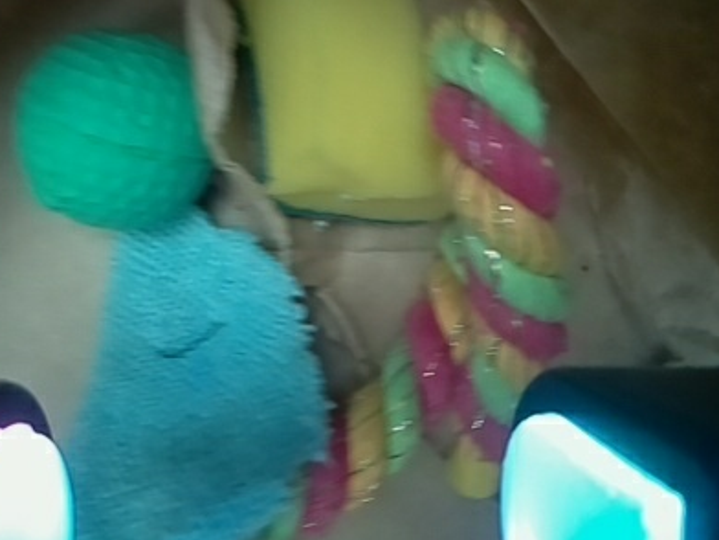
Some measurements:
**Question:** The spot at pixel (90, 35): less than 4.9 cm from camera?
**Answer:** No

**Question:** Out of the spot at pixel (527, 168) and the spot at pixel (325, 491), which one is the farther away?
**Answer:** The spot at pixel (325, 491)

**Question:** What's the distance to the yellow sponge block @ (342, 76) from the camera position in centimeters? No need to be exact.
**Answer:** 11 cm

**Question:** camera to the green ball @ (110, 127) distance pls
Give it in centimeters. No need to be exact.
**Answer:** 10 cm

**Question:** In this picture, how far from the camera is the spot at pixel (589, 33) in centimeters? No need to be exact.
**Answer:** 11 cm

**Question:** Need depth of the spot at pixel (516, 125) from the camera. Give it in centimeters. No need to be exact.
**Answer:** 10 cm

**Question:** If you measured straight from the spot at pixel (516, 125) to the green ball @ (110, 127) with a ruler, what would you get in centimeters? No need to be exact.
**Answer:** 7 cm

